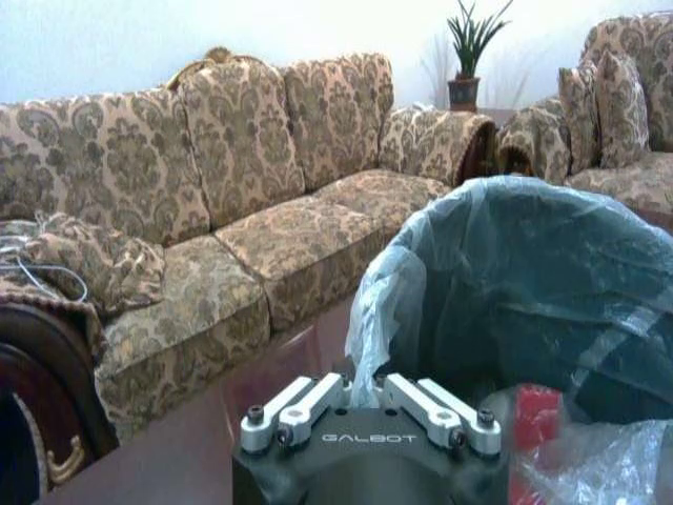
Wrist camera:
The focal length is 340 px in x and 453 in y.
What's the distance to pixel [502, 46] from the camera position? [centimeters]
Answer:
That's 333.0 cm.
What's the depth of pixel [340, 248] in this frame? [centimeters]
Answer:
Close to 136.8 cm.
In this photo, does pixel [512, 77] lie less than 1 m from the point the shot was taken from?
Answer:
No
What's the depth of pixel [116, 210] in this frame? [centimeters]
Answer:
Around 142.1 cm.
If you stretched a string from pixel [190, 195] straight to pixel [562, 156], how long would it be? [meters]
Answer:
1.817 m or so.
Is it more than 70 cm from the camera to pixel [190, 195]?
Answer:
Yes
